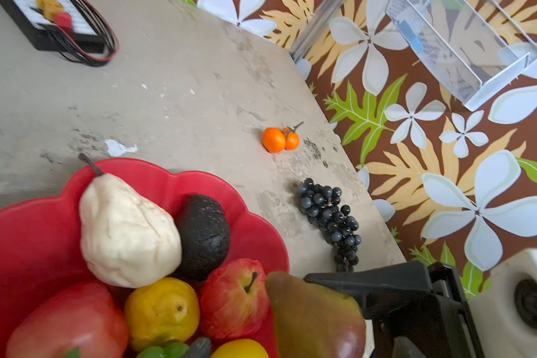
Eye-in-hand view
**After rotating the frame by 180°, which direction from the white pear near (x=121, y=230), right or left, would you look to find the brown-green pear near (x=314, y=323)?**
left

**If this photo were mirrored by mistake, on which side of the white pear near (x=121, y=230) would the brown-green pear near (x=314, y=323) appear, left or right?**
left

